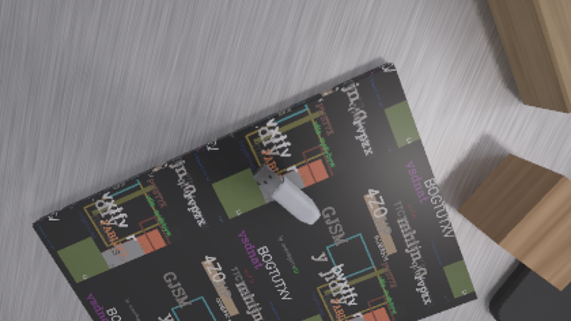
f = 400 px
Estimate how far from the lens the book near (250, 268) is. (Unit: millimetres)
213 millimetres.
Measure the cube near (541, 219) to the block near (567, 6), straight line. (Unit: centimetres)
9 centimetres.
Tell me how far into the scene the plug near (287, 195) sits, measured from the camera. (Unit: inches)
7 inches.
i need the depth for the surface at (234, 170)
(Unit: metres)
0.20 metres.
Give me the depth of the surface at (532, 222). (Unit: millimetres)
180 millimetres.
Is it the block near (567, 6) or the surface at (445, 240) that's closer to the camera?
The block near (567, 6).
